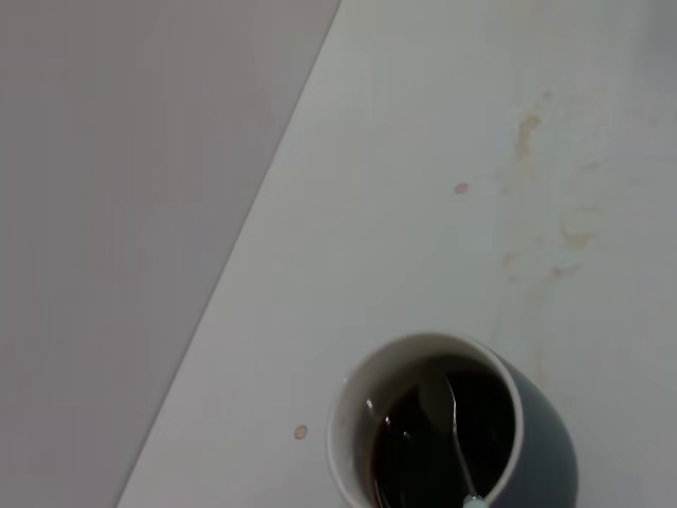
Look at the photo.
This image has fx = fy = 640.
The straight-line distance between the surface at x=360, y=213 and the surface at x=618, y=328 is 0.185 m.
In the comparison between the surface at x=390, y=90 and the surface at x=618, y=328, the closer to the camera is the surface at x=618, y=328.
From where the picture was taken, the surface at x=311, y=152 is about 0.499 m away.
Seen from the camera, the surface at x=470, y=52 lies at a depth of 0.463 m.
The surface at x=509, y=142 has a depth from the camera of 0.403 m.
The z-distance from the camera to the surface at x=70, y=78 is 0.360 m.
